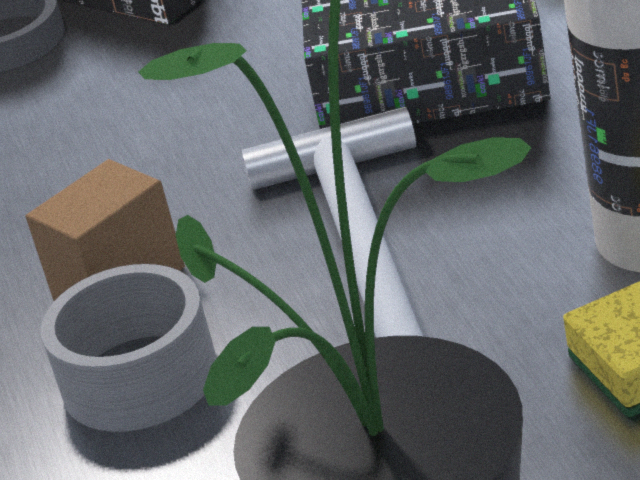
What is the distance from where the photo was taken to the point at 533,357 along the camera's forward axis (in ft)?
3.568

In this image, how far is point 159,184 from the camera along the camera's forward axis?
1.182m

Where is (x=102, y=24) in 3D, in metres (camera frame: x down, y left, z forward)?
(-0.164, 0.166, 1.501)

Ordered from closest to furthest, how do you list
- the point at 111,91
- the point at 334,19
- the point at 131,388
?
1. the point at 334,19
2. the point at 131,388
3. the point at 111,91

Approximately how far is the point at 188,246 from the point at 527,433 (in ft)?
0.775

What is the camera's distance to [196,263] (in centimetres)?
90.2

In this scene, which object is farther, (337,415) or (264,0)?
(264,0)

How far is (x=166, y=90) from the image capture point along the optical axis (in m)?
1.401

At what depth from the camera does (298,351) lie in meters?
1.131

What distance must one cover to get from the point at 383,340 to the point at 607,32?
0.227 metres

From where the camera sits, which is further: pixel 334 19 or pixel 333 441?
pixel 333 441

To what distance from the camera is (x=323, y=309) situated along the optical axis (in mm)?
1159

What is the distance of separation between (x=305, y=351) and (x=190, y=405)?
0.244ft

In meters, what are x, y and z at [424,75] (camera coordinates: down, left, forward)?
(-0.107, -0.068, 1.283)

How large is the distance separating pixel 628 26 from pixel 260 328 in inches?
13.54

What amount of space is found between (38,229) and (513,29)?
0.332 m

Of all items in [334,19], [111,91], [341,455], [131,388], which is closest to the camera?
[334,19]

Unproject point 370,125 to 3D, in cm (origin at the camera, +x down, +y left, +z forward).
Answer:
(-7.4, -3.2, 126.5)

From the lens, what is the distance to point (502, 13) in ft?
4.174

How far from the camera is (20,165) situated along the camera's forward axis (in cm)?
135.5

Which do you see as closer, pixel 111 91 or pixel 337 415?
pixel 337 415

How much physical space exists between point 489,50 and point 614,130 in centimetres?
21.1

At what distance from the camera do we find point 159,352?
1078 millimetres
